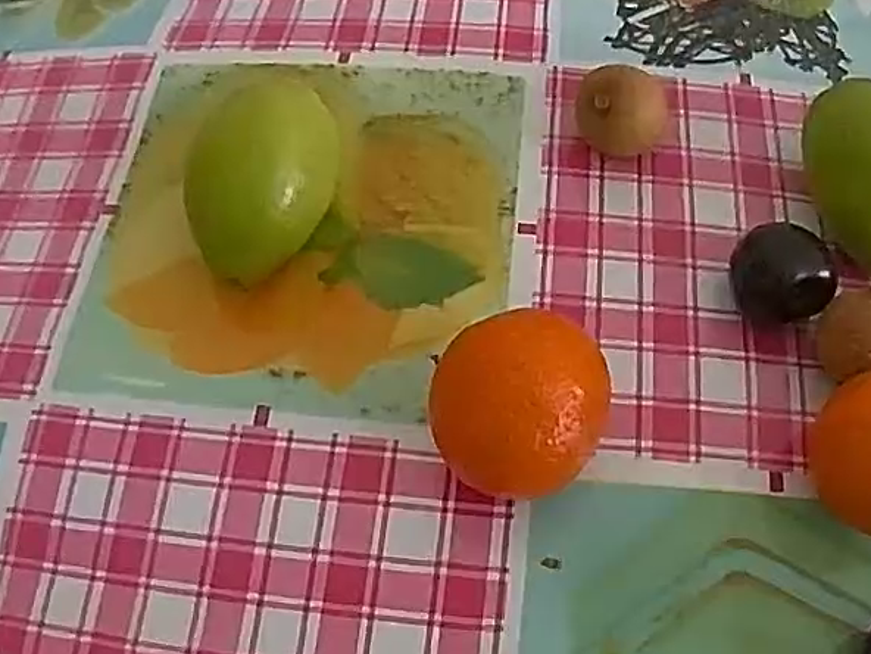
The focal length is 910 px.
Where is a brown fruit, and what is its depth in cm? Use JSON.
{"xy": [859, 330], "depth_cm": 19.0}
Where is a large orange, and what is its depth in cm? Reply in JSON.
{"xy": [517, 383], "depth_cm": 17.5}
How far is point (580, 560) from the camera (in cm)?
19.2
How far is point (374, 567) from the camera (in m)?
0.194
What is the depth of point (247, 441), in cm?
20.8
